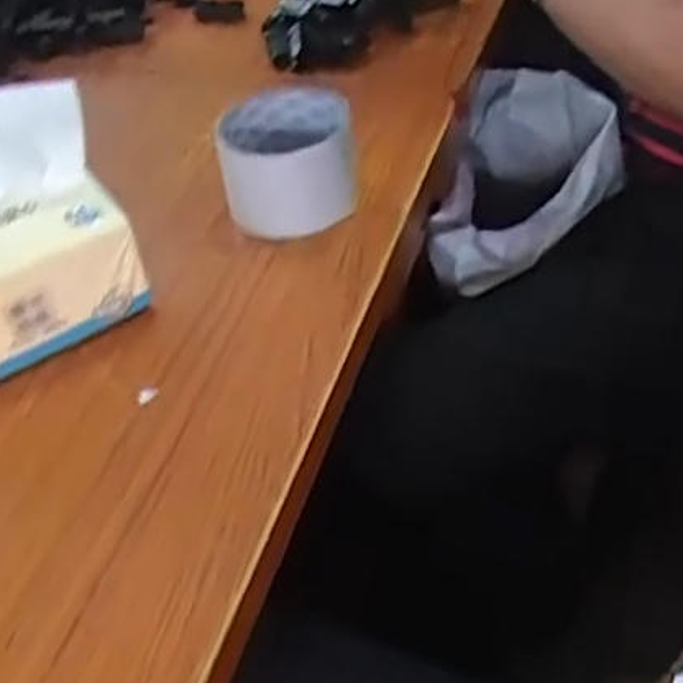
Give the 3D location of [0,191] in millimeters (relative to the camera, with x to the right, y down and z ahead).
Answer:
(-184, -81, 487)

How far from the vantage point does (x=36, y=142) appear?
18.94 inches

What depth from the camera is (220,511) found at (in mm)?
441

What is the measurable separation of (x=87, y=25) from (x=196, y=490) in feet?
1.64

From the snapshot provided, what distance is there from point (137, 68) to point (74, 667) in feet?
1.74

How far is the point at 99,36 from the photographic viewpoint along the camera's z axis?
0.79m

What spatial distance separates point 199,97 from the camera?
2.372 ft

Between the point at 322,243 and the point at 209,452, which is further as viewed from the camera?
the point at 322,243

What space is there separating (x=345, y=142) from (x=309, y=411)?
7.23 inches

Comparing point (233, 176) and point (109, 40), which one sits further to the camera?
point (109, 40)

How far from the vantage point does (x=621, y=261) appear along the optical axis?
0.72 metres

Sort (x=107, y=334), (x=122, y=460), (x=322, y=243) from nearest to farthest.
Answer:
(x=122, y=460)
(x=107, y=334)
(x=322, y=243)

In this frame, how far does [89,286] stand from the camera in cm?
50.2

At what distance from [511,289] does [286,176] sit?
259mm

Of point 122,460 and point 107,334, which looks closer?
point 122,460

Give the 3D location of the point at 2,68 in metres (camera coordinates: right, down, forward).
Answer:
(-0.287, -0.231, 0.758)

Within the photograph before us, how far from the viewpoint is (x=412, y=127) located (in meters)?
0.74

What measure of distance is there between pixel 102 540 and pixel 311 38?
0.46m

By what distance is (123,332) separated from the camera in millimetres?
521

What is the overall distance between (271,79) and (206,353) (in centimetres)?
28.5

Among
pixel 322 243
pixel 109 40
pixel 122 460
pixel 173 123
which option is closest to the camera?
pixel 122 460

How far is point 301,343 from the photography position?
1.692 feet

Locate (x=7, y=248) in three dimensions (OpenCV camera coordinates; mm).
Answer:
(-175, -49, 476)
